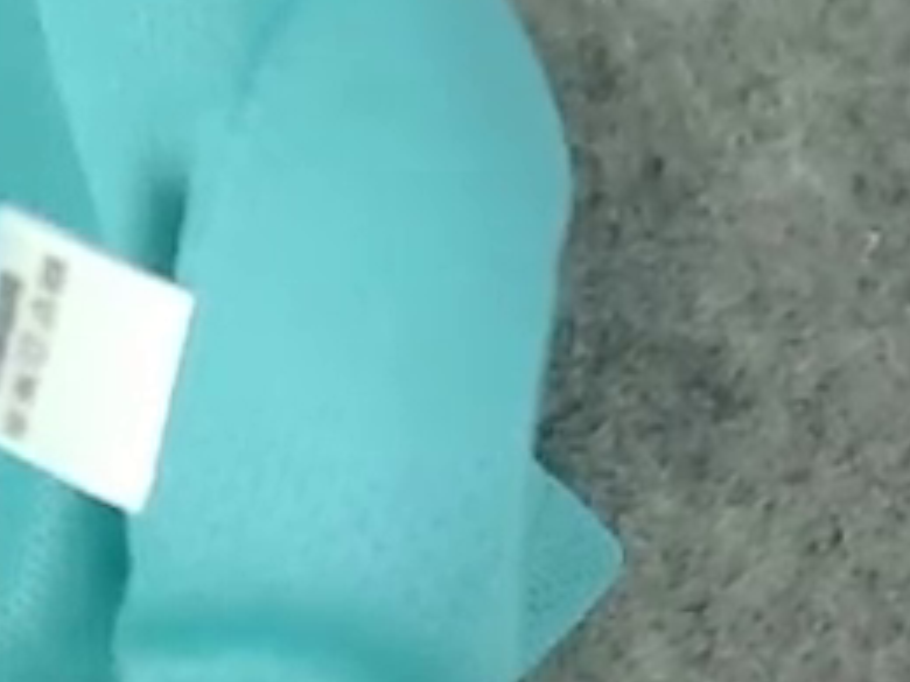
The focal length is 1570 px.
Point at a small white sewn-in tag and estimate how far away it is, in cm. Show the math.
Pixel: (68, 361)
Edges: (41, 469), (97, 249)
Span in pixels = √((97 − 41)² + (469 − 249)²) = 227 px
Real span ≈ 1.8 cm
Distance = focal length × real span ÷ span in pixels = 1570 × 1.8 ÷ 227 = 12.4 cm
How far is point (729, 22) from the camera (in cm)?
15.6
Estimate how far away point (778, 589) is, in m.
0.173
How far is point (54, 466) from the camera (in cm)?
12.5
